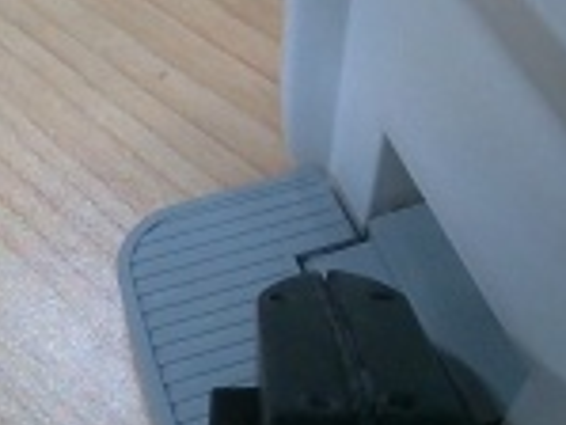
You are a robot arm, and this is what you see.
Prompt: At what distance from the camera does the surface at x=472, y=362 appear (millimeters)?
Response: 97mm

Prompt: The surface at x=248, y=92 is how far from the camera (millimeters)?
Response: 170mm

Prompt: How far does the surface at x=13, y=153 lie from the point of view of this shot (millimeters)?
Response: 156mm

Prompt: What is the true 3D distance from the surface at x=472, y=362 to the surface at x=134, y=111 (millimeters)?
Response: 93mm

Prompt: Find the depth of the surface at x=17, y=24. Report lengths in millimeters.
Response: 181mm

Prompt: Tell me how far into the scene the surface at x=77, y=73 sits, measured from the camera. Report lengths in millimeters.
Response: 171mm

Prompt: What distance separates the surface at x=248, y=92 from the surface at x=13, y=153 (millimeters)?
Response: 48mm

